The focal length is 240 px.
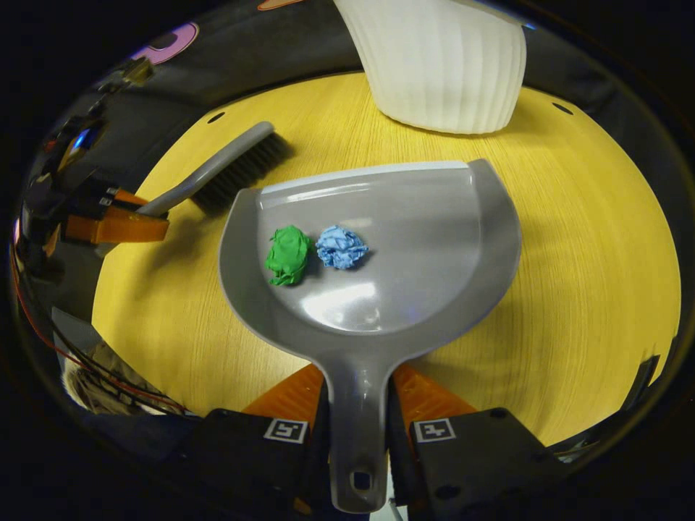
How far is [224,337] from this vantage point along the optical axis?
17.3cm

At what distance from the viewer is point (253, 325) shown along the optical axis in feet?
0.455

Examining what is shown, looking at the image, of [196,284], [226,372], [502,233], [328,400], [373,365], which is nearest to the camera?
[328,400]

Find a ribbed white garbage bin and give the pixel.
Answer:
[443, 66]

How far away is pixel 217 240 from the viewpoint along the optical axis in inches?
8.72

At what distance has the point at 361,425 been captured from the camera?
89mm

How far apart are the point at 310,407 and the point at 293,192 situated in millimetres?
194

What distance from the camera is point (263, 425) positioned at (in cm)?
6.1

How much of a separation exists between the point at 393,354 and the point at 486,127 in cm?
27.7

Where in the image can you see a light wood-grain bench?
[588,274]

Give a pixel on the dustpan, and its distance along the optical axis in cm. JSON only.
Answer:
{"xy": [400, 239], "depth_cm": 17.7}

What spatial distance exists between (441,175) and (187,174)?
390 mm

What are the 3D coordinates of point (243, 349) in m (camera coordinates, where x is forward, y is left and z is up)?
(0.165, 0.087, -0.082)

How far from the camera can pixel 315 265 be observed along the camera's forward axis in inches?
7.27

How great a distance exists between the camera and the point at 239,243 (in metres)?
0.183

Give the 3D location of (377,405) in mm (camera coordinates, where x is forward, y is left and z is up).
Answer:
(94, -14, -82)

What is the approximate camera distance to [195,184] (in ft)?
0.633

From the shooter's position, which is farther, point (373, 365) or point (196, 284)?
point (196, 284)

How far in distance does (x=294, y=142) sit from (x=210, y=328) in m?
0.267

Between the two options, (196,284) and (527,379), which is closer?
(527,379)
